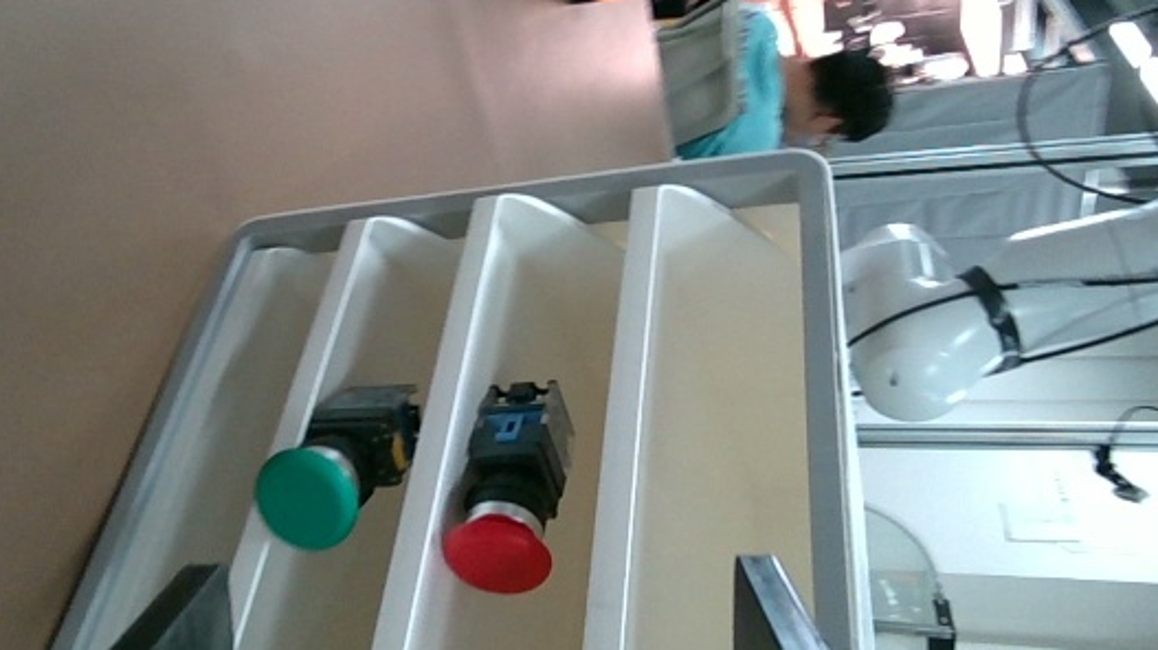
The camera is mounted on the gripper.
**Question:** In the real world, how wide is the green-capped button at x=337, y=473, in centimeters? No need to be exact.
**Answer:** 4 centimeters

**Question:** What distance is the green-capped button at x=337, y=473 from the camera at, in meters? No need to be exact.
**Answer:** 0.29 meters

